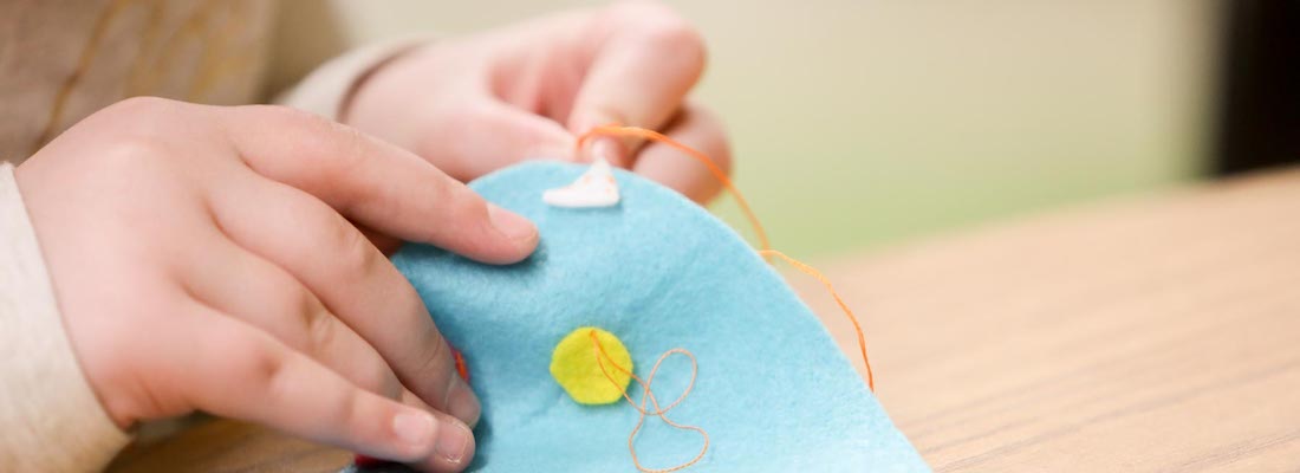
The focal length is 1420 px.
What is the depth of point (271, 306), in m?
0.230
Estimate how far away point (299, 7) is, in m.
0.483
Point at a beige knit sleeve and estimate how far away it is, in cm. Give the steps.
Location: (345, 76)
Edge pixels: (283, 104), (431, 36)
Apparent size = √((431 - 283)² + (104 - 36)²) = 163 px
Physical size ≈ 4.6 cm
Distance from the camera = focal length × physical size / apparent size = 1420 × 4.6 / 163 = 40.1 cm
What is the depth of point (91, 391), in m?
0.224
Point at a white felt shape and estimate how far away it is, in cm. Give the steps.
Location: (586, 188)
Edge pixels: (543, 200), (616, 181)
Apparent size = √((616 - 543)² + (200 - 181)²) = 75 px
Physical size ≈ 1.5 cm
Distance from the camera = focal length × physical size / apparent size = 1420 × 1.5 / 75 = 28.4 cm
